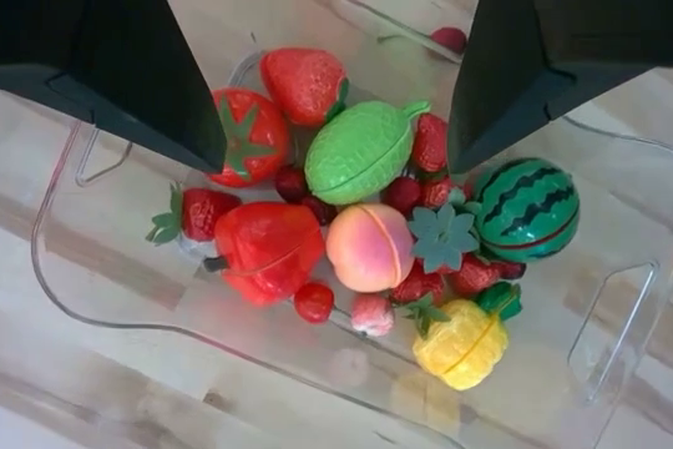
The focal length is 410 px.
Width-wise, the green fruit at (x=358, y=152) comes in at 0.051 meters.
